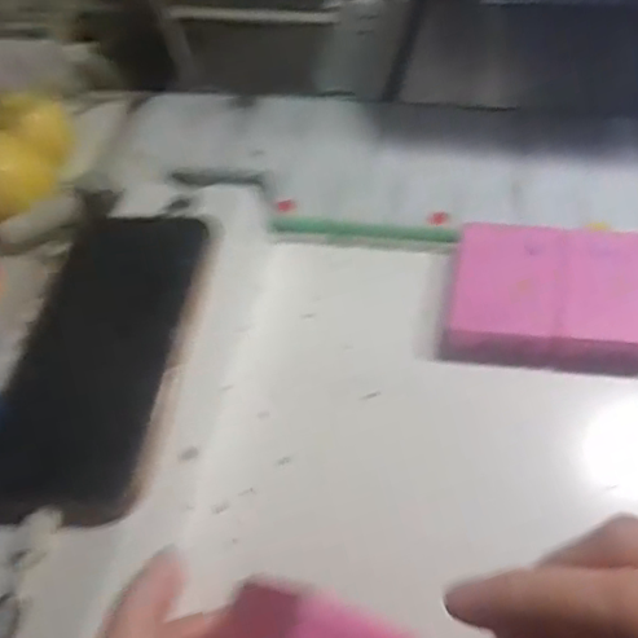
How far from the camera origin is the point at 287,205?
478mm

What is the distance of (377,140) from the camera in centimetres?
50.0

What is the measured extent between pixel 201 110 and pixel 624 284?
310mm

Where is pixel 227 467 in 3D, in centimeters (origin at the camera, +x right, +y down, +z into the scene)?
(-4.1, 7.4, 37.9)

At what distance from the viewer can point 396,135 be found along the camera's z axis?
0.50 m

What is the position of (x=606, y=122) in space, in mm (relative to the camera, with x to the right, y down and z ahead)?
(194, -133, 478)

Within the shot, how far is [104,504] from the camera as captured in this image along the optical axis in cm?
33.3

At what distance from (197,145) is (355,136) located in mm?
101

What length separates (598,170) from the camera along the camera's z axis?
447 mm

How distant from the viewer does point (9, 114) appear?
0.52 meters

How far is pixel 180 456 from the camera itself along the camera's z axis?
14.90 inches

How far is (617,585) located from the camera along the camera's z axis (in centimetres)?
13.5

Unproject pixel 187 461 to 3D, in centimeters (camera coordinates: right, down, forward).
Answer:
(-5.9, 7.0, 37.8)

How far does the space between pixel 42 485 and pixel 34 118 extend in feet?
0.88

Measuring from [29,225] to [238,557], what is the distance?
24.3cm

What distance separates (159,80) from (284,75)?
94 mm

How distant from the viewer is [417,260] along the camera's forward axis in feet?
1.43

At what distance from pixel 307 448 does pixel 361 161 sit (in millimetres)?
202
